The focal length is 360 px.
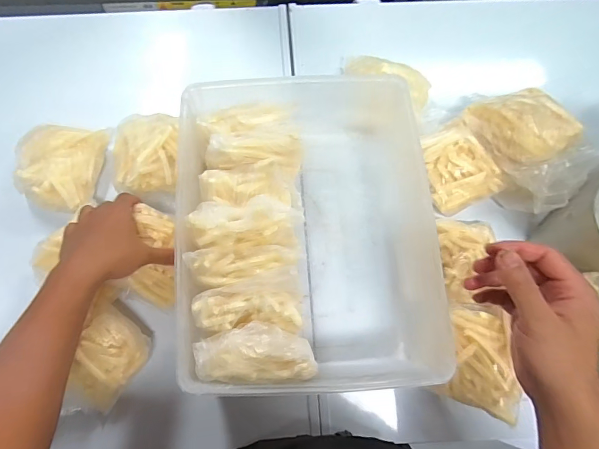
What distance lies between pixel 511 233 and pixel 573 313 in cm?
28.5

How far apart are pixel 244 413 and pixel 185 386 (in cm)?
15.2

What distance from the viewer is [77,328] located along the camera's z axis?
32.0 centimetres

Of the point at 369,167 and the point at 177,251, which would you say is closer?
the point at 177,251

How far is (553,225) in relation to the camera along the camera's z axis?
1.659ft

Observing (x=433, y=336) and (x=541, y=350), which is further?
(x=433, y=336)

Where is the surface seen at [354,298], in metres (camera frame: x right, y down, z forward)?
(0.073, 0.101, 0.512)

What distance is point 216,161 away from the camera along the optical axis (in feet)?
1.474

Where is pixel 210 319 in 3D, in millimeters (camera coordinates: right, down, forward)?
(-97, 103, 387)

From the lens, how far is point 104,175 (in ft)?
1.692

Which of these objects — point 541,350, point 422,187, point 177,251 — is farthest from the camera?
point 422,187

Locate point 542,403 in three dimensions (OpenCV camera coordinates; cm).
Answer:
(19.4, 14.4, 31.7)

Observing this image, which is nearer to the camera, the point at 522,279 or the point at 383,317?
the point at 522,279

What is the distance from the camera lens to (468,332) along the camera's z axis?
1.520ft

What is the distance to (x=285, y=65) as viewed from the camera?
613 millimetres

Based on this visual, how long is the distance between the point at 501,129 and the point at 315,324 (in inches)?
14.27

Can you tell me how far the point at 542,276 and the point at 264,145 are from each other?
0.307m

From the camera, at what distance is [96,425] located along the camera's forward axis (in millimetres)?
436

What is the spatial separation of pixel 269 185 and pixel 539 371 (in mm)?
316

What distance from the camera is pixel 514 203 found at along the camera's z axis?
0.554 m

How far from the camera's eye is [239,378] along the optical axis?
36.7 centimetres

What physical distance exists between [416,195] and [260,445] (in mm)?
355

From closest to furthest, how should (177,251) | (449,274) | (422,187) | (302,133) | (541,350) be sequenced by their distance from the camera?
(541,350) → (177,251) → (422,187) → (449,274) → (302,133)
